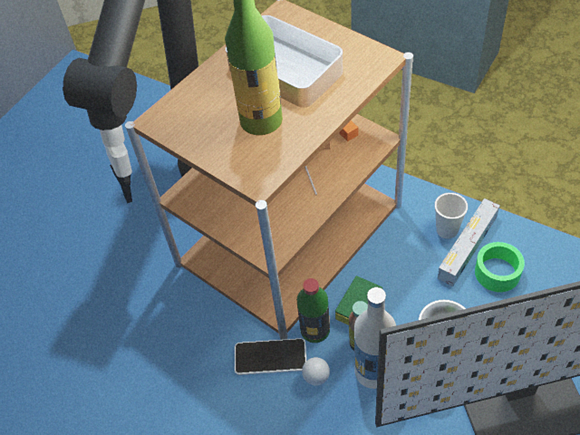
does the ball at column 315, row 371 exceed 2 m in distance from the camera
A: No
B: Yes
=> A
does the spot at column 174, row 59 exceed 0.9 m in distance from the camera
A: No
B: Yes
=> B
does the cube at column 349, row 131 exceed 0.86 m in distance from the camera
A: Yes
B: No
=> A
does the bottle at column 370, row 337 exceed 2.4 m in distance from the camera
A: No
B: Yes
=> A
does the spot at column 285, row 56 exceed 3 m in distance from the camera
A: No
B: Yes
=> A
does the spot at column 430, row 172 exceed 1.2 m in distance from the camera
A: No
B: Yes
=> B
